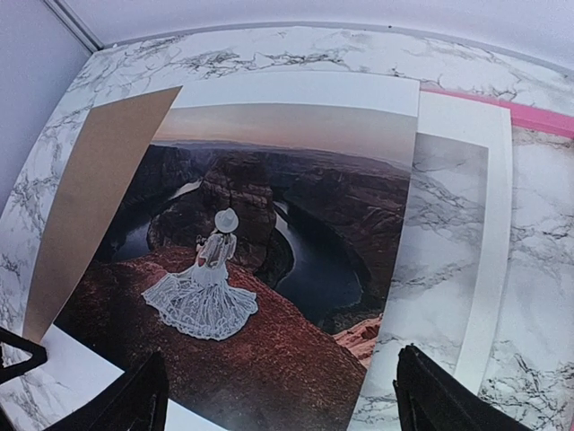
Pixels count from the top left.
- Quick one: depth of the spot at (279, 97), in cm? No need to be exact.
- Its depth is about 31 cm.
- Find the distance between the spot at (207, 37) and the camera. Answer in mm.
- Approximately 427 mm.
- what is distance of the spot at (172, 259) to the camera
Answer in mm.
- Looks like 274 mm.
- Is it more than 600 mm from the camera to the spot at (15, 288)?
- no
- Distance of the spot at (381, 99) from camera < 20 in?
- yes
